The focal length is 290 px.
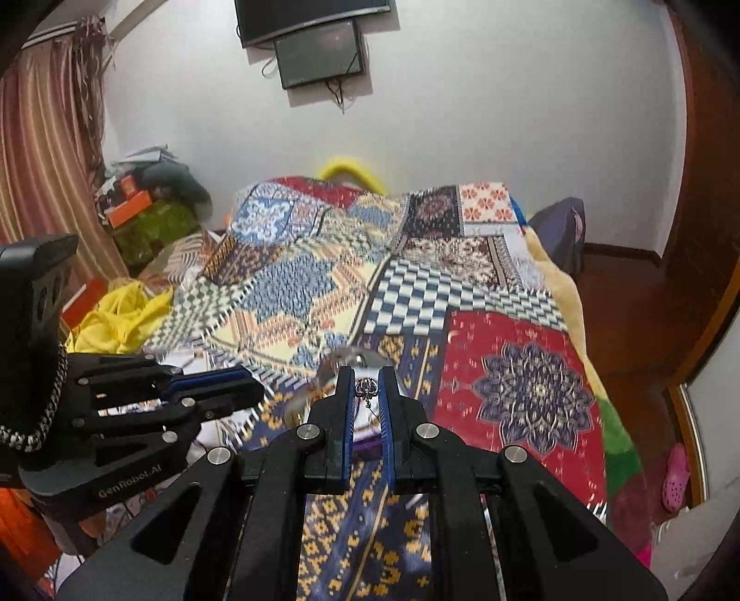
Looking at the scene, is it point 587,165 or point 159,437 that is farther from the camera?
point 587,165

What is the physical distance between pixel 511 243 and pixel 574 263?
0.890m

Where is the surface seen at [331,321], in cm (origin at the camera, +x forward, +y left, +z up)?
(31.5, 3.1, -1.8)

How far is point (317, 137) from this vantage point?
4.040ft

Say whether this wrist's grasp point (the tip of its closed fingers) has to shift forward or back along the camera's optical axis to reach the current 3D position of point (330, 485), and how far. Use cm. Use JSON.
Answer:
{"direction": "back", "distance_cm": 6.4}

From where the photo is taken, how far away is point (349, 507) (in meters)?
0.161

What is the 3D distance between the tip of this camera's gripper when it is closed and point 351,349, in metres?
0.159

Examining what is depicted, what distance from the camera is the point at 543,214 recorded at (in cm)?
112.3

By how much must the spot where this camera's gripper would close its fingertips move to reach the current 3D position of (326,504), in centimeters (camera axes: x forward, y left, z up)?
(3.6, 2.5, -10.3)

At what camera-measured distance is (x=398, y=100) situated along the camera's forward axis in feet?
3.436

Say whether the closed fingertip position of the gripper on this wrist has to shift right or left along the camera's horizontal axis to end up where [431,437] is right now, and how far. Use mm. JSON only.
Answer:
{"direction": "right", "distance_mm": 20}

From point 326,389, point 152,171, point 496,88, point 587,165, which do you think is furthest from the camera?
point 152,171

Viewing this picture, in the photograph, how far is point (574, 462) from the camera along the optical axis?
0.145 metres

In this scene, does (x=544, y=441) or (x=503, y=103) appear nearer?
(x=544, y=441)

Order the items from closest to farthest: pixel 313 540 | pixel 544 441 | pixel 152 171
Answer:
1. pixel 313 540
2. pixel 544 441
3. pixel 152 171

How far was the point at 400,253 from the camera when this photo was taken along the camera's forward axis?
1.723 ft

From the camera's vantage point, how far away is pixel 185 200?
1.437 meters

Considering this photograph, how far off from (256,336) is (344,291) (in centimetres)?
11.6

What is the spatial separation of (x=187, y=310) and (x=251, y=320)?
0.240 m

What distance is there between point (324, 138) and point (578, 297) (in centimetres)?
129.5

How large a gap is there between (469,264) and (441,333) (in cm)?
23.4

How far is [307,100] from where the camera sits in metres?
1.103

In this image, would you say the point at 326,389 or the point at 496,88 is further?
the point at 496,88

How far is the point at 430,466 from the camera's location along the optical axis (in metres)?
0.070

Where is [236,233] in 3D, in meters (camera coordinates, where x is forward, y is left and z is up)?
(0.586, 0.278, 0.162)

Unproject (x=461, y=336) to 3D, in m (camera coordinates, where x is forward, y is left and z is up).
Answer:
(0.268, -0.099, -0.030)

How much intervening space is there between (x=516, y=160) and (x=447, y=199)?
841 millimetres
